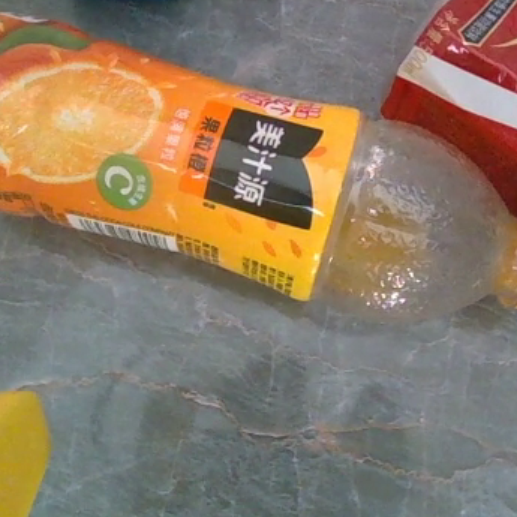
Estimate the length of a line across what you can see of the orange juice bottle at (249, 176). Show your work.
True size ≈ 5.3 cm
Opposite edges: (223, 266), (274, 96)
Size in pixels = √((274 − 223)² + (266 − 96)²) = 177 px
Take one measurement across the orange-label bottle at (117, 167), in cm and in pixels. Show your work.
True size ≈ 5.5 cm
Opposite edges: (99, 233), (150, 57)
Size in pixels = √((150 − 99)² + (233 − 57)²) = 183 px
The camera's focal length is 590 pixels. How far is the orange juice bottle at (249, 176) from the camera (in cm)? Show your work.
Depth = focal length × true size / size in pixels = 590 × 5.3 / 177 = 17.7 cm
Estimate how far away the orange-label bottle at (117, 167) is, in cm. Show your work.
Depth = focal length × true size / size in pixels = 590 × 5.5 / 183 = 17.7 cm
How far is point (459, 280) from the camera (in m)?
0.17
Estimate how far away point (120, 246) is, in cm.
21.3
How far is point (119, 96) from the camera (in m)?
0.17
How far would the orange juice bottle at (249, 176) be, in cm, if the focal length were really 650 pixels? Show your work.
Depth = focal length × true size / size in pixels = 650 × 5.3 / 177 = 19.5 cm
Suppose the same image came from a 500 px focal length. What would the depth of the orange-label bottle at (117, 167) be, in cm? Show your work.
Depth = focal length × true size / size in pixels = 500 × 5.5 / 183 = 15.0 cm
